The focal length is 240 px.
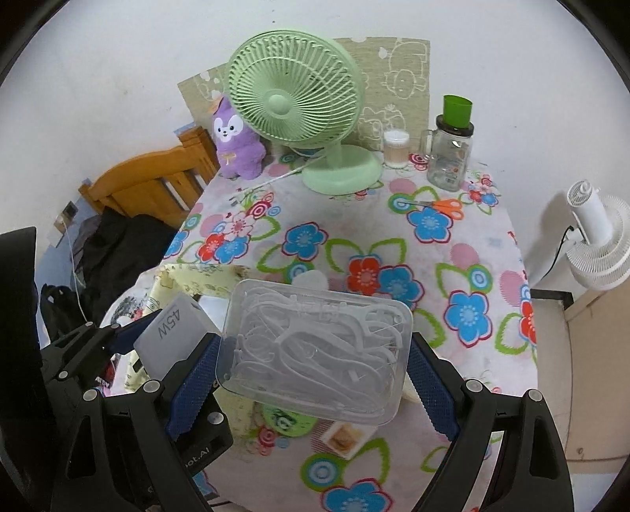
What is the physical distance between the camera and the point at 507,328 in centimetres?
25.8

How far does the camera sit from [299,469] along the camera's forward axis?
22.4cm

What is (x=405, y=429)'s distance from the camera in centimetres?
22.9

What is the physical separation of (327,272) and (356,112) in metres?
0.24

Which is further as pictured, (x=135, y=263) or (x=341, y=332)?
(x=135, y=263)

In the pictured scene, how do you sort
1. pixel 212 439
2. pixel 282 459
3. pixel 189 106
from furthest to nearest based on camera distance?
pixel 189 106 → pixel 282 459 → pixel 212 439

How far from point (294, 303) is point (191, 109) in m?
0.67

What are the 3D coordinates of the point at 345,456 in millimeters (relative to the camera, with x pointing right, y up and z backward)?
(35, -208, -211)

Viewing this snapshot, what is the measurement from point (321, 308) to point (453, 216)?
15.06 inches

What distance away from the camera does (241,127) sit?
0.46 metres

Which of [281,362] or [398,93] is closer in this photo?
[281,362]

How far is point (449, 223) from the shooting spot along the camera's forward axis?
0.37 m

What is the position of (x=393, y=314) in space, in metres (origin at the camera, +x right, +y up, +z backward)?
(0.037, -0.020, -0.106)

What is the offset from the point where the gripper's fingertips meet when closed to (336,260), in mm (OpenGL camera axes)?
(34, 51, -249)

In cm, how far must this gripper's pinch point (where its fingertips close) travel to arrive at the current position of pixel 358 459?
21.7

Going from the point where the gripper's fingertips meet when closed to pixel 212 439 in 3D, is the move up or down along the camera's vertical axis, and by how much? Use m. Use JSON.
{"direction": "down", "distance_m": 0.033}

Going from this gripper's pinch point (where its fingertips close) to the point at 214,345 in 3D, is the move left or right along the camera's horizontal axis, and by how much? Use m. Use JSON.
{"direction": "left", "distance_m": 0.046}

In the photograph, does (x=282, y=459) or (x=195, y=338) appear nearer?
(x=195, y=338)

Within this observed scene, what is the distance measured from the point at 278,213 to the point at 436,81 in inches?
17.33

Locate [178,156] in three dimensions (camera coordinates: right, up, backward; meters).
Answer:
(-0.402, 0.337, -0.584)

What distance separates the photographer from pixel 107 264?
28.74 inches

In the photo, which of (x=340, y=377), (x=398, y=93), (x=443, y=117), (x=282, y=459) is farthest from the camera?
(x=398, y=93)

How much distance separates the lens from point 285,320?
0.11m

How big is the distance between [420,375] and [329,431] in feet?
0.66

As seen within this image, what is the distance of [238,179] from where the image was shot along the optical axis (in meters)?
0.57

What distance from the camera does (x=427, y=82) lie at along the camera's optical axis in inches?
13.56

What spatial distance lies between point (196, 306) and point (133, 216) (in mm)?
1130
